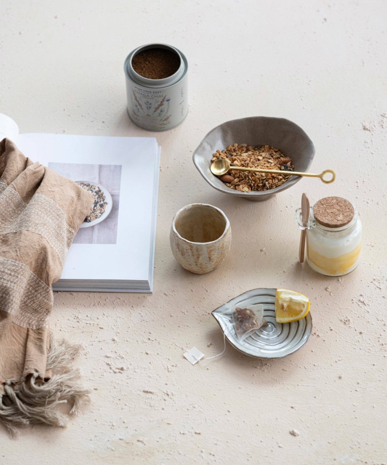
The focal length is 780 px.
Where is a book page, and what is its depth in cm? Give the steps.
Pixel: (124, 190)
Edges: (85, 137), (131, 279)
Size in the image = sqrt((131 - 85)^2 + (279 - 137)^2) = 149 px
Real size: about 19.4 cm
Depth = focal length * real size / size in the image = 780 * 19.4 / 149 = 101.6 cm
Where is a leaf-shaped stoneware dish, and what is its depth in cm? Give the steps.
Pixel: (267, 335)
Edges: (214, 310), (305, 342)
Size in the image = sqrt((305 - 214)^2 + (342 - 310)^2) = 96 px
Real size: about 11.3 cm
Depth = focal length * real size / size in the image = 780 * 11.3 / 96 = 91.8 cm
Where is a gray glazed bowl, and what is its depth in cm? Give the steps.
Pixel: (255, 137)
Edges: (193, 155), (312, 143)
Size in the image = sqrt((312 - 193)^2 + (155 - 143)^2) = 120 px
Real size: about 15.7 cm
Depth = focal length * real size / size in the image = 780 * 15.7 / 120 = 102.0 cm
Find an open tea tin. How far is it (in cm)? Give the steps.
Pixel: (157, 94)
Edges: (152, 44), (160, 130)
Size in the image = sqrt((160 - 152)^2 + (130 - 44)^2) = 86 px
Real size: about 11.7 cm
Depth = focal length * real size / size in the image = 780 * 11.7 / 86 = 106.1 cm
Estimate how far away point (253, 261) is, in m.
0.980
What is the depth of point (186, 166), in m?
1.066
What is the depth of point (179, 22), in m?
1.231
